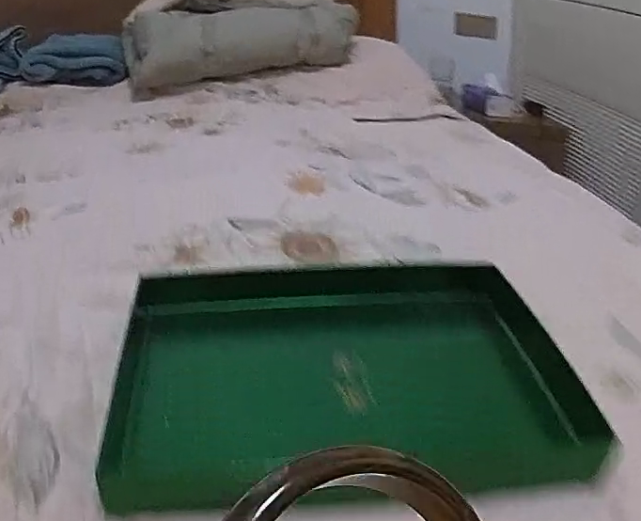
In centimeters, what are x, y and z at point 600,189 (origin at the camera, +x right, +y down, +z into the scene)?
(85.5, -25.6, 162.6)

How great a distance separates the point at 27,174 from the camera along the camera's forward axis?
81.1 cm

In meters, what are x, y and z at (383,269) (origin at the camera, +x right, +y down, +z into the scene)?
(0.052, 0.006, 0.481)

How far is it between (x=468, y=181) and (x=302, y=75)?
0.65 meters

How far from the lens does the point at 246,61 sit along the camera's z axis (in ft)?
4.21

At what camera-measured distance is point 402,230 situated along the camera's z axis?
624 millimetres

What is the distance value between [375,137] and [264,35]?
477 millimetres

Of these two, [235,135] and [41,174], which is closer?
[41,174]

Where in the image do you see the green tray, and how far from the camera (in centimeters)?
(559, 361), 38.1 centimeters

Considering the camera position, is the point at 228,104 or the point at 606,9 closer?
the point at 228,104

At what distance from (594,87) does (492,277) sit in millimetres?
1421

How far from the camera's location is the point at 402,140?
3.198 feet

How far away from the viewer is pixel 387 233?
1.991 ft

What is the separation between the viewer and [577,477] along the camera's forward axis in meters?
0.30

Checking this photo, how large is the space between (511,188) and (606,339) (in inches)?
15.46

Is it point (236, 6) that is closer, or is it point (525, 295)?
point (525, 295)

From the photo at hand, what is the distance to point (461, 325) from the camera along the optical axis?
46.2cm

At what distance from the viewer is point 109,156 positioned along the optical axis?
86.9cm
